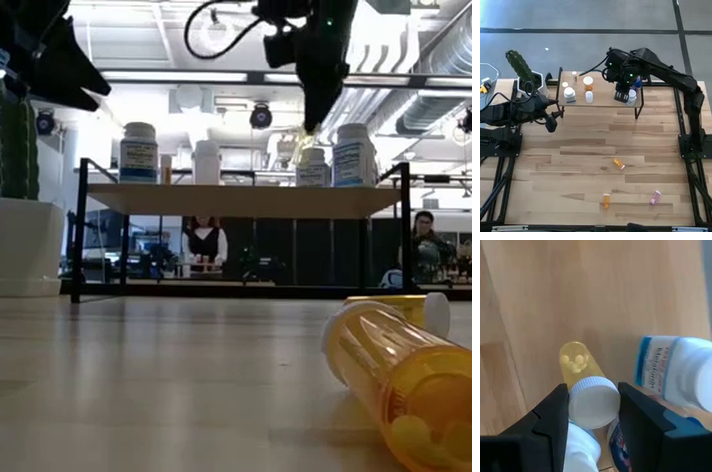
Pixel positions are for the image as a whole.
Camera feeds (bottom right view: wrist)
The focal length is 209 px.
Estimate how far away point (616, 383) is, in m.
0.200
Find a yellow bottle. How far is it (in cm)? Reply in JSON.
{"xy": [575, 362], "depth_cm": 15.7}
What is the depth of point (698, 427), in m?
0.064
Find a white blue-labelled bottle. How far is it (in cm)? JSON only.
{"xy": [693, 374], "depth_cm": 12.3}
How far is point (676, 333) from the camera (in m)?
0.204
